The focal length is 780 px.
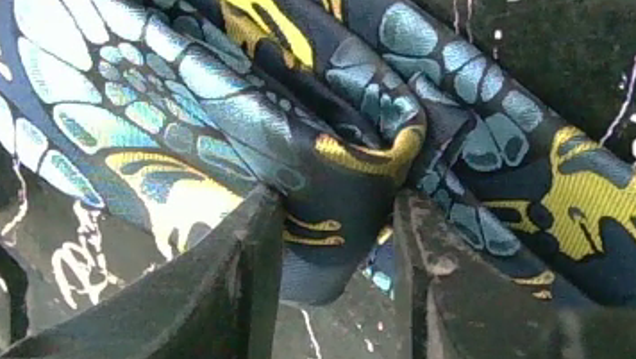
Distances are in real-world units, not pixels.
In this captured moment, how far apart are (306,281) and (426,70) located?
44 mm

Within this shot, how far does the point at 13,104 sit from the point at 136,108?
0.099 feet

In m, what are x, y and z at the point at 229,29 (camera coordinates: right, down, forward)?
(-0.017, -0.029, 0.148)

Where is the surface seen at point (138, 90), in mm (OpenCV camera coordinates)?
(-30, -15, 133)

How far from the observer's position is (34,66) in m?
0.141

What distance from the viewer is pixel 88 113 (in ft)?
0.461

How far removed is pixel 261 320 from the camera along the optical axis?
13.4 centimetres

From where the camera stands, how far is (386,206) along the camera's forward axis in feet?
0.434

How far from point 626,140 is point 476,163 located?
0.027 meters

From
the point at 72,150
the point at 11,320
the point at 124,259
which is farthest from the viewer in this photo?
the point at 11,320

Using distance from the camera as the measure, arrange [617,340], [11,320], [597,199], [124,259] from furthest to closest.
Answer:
[11,320]
[124,259]
[597,199]
[617,340]

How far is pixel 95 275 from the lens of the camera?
0.282 m

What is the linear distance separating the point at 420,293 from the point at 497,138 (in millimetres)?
42

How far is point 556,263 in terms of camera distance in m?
0.139

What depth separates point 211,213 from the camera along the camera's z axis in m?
0.140

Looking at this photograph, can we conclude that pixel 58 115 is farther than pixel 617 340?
Yes

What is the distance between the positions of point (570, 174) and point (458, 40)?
0.031m

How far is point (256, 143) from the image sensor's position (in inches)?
5.03

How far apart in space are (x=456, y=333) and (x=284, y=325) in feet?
0.471

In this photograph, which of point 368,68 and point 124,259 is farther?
point 124,259

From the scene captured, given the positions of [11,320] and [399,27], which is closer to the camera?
[399,27]

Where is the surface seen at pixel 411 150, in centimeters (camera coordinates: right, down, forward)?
(1.6, -0.5, 13.1)

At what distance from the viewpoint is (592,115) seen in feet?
0.429
